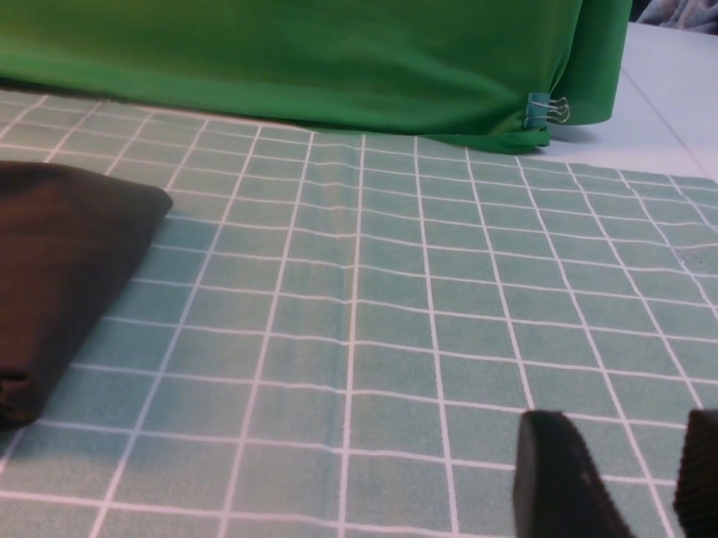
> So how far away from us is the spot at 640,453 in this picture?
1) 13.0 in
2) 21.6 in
1) 13.0 in
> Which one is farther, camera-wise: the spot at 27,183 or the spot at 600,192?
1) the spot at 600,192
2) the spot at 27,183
1) the spot at 600,192
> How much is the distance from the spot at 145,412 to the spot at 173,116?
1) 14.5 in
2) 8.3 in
1) 14.5 in
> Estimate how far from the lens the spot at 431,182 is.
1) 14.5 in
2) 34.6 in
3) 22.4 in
3) 22.4 in
